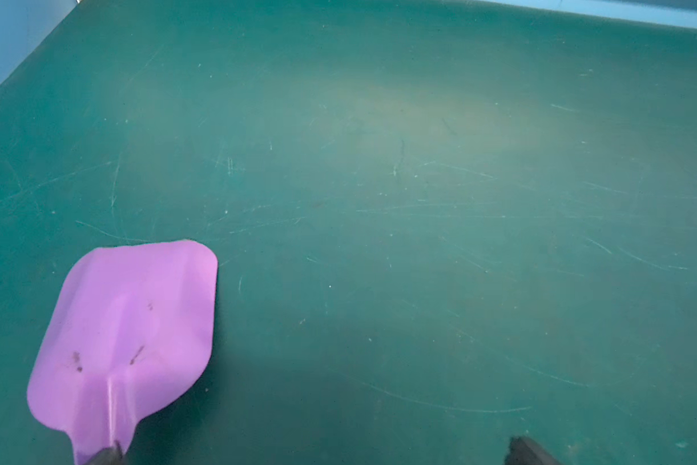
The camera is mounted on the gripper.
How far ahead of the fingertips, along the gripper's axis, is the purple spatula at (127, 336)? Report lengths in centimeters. Along the tool axis, the purple spatula at (127, 336) sits beyond the tool tip by 6.4 cm.
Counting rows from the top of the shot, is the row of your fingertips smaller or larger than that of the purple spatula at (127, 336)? The row number is larger for the fingertips.
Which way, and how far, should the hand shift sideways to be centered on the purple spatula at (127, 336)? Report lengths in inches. Taken left-right from the claw, the purple spatula at (127, 336) is located 2.9 in left.
